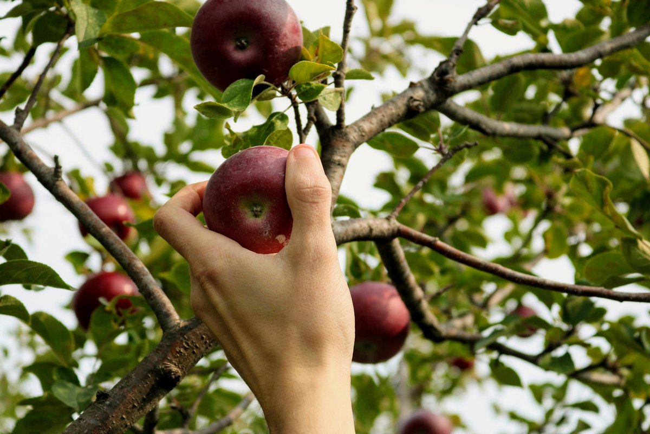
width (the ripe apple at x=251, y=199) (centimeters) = 6.8
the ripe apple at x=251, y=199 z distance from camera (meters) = 0.634
